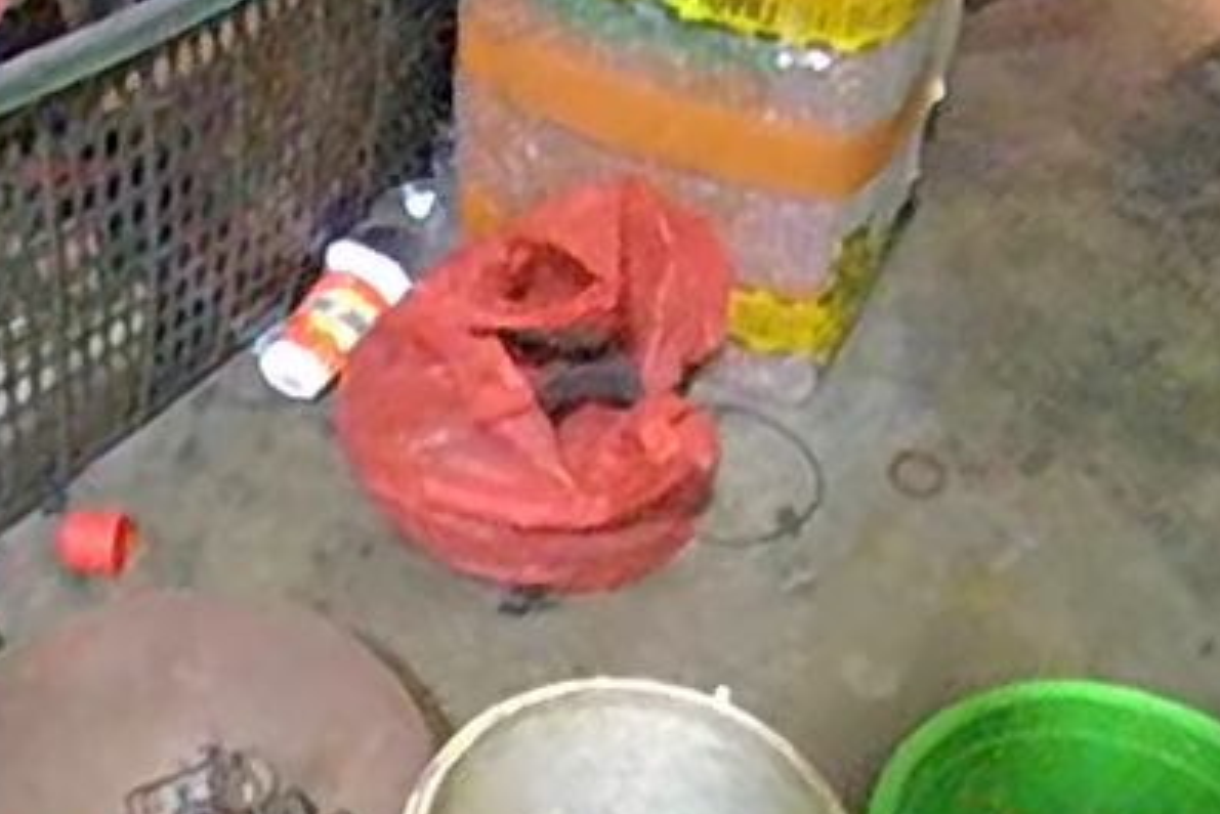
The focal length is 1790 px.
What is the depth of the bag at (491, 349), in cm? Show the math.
Opposite edges: (575, 188), (573, 594)
True span ≈ 23.8 cm
Span in pixels = √((575 − 573)² + (594 − 188)²) = 406 px
Depth = focal length × true span / span in pixels = 1790 × 23.8 / 406 = 104.9 cm
